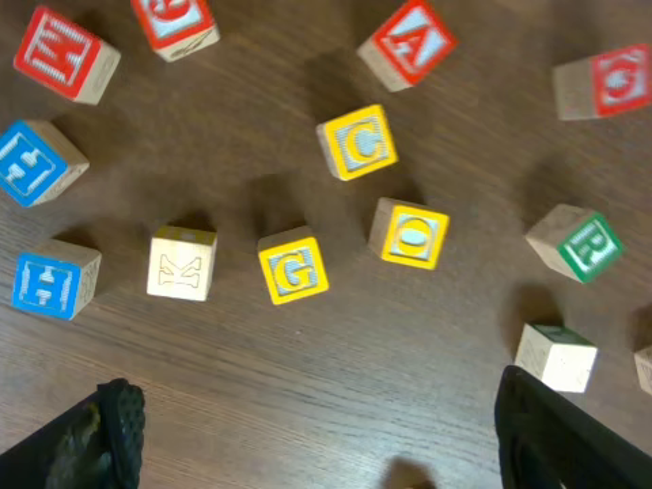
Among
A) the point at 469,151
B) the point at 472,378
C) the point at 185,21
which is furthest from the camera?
the point at 472,378

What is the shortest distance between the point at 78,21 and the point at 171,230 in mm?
115

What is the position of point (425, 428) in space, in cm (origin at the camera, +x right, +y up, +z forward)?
(6.7, -12.4, 30.0)

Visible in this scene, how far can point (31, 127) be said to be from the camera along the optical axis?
0.650 ft

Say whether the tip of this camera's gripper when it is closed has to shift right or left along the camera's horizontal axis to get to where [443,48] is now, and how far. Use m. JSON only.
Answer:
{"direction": "right", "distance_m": 0.061}

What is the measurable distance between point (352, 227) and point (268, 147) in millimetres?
67

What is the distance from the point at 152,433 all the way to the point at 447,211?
22.9 centimetres

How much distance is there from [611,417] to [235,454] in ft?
0.870

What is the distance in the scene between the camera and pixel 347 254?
26.4 centimetres

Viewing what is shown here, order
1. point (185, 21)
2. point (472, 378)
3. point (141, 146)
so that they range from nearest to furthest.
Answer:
point (185, 21) < point (141, 146) < point (472, 378)

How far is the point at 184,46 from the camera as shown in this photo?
0.689 feet

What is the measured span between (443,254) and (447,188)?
4.0 cm

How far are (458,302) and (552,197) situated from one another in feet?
0.280

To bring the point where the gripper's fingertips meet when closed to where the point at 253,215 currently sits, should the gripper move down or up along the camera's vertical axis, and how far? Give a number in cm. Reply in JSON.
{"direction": "up", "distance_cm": 5.1}

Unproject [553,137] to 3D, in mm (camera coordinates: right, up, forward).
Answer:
(134, 63, 266)

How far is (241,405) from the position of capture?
276 millimetres

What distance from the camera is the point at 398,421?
29.6 cm

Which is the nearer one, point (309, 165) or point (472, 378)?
point (309, 165)

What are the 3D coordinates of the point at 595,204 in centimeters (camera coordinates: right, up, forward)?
(16.7, 2.5, 28.0)

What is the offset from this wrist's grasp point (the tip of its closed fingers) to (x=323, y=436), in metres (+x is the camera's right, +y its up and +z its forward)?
(0.004, -0.093, 0.195)

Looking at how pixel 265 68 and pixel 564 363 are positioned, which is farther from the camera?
pixel 564 363

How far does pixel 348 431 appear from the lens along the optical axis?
29.2cm

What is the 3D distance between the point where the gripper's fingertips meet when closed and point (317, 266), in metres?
0.137

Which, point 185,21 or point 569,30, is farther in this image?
point 569,30

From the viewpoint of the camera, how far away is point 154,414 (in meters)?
0.270

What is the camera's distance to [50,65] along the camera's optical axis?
0.627 ft

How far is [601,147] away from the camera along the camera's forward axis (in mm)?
272
